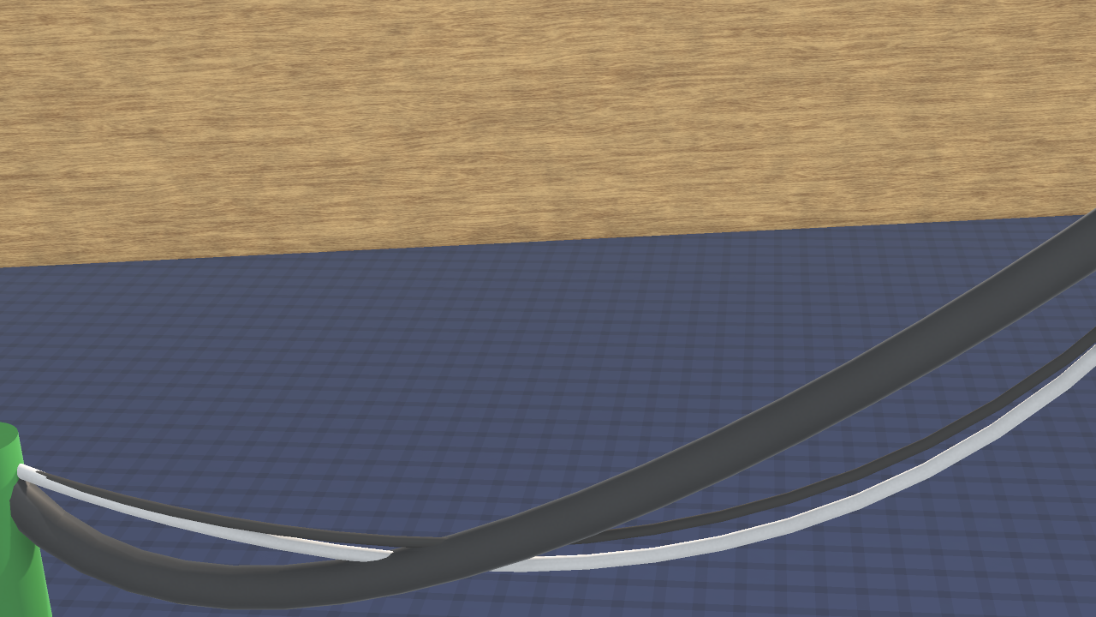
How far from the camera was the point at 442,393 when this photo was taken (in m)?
2.804

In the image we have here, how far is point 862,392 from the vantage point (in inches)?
15.40

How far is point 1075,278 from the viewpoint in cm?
37.5

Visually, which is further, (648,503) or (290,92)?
(290,92)

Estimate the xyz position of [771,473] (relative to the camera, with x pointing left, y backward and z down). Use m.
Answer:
(-0.356, -2.481, 0.262)

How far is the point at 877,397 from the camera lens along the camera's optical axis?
15.44 inches

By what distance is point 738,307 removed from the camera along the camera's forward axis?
3128 millimetres

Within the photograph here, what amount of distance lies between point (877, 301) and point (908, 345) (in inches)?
110.27

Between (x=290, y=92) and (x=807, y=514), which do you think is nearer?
(x=807, y=514)

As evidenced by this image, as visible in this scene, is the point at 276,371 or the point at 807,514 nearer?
the point at 807,514

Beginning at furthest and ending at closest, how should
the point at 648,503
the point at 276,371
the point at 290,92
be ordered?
the point at 290,92 → the point at 276,371 → the point at 648,503

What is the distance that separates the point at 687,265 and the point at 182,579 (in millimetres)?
2956

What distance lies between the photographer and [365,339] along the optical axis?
3048 mm

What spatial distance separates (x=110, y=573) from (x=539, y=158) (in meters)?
3.057

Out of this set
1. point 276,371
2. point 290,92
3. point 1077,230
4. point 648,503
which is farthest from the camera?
point 290,92

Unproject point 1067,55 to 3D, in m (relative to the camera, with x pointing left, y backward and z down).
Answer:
(-1.137, -3.419, -0.554)

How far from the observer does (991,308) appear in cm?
38.0

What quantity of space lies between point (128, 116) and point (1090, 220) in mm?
3220

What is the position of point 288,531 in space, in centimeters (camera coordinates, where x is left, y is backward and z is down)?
(7.1, -42.9, 6.1)

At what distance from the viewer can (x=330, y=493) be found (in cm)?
247.7

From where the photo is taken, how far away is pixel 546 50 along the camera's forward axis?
3373 millimetres

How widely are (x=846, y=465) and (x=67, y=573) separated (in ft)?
3.958

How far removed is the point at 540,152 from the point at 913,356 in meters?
3.095
